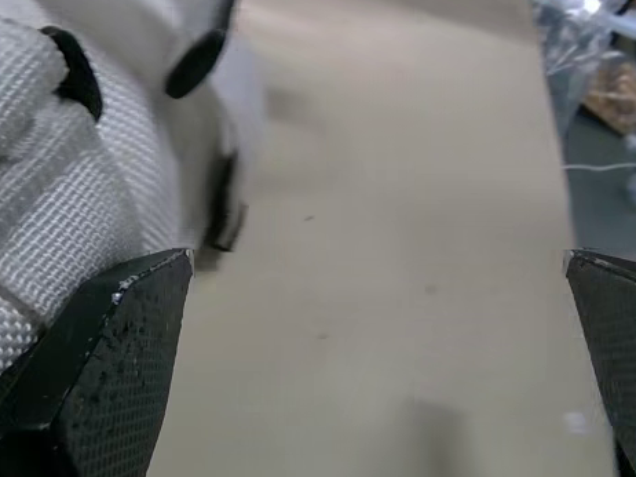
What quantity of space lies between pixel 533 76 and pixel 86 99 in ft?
0.638

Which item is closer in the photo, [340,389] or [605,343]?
[605,343]

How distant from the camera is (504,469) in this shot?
0.126 metres

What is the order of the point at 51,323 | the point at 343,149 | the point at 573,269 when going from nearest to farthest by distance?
the point at 51,323 → the point at 573,269 → the point at 343,149

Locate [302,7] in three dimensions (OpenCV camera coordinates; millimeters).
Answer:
(-6, -92, 212)

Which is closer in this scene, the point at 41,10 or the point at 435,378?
the point at 41,10

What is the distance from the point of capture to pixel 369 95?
192mm

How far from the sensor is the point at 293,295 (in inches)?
5.51

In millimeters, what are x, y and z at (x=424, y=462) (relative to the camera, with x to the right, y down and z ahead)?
(24, 51, 123)

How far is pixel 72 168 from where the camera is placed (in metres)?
0.079

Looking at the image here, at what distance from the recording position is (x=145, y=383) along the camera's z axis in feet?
0.253

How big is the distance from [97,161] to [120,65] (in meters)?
0.024

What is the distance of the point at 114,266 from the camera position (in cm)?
8.5

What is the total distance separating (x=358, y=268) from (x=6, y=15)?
10.0 centimetres

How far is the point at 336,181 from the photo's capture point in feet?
0.545

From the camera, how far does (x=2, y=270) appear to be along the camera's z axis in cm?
6.9

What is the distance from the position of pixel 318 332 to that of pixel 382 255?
0.032 meters

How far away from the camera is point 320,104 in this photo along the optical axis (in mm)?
184

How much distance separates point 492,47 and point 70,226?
0.203 m

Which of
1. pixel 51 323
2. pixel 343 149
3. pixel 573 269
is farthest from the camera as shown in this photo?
pixel 343 149

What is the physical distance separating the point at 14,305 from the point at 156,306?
0.019 m

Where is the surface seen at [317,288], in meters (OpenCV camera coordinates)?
(0.000, 0.013, 0.143)

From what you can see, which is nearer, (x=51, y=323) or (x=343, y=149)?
(x=51, y=323)
